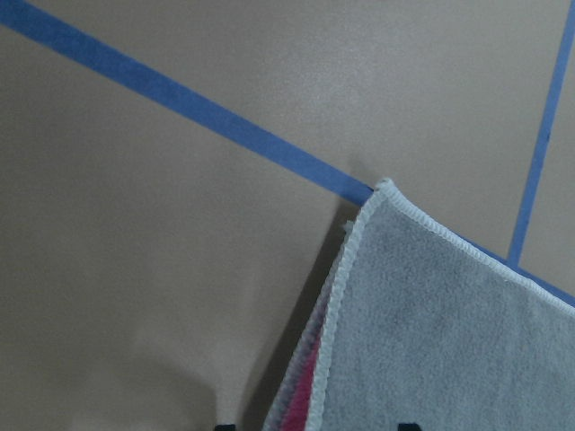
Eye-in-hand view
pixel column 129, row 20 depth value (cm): 14
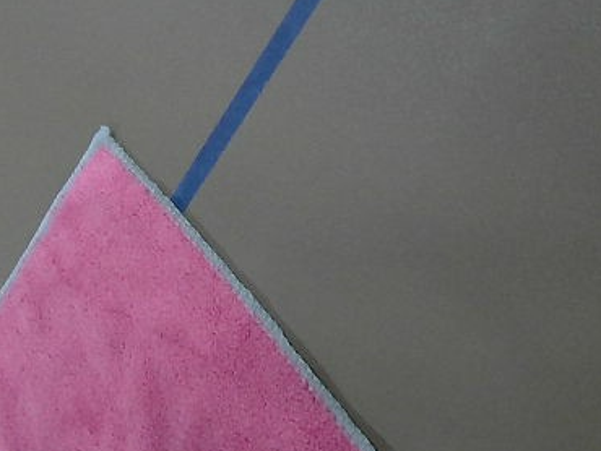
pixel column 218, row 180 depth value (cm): 32
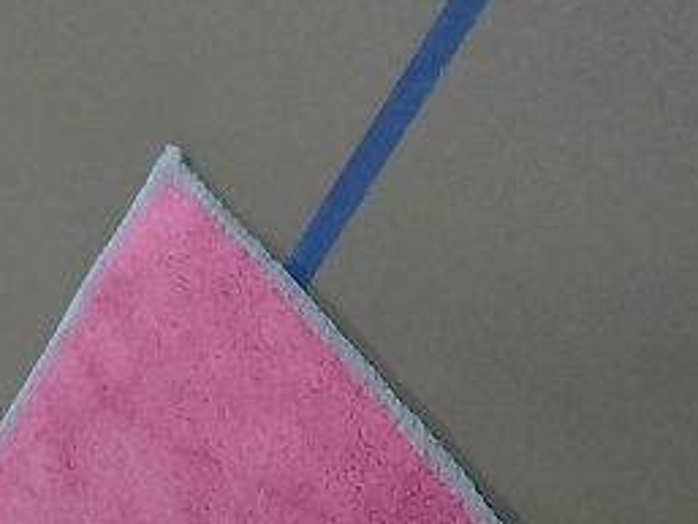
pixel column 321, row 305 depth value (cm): 33
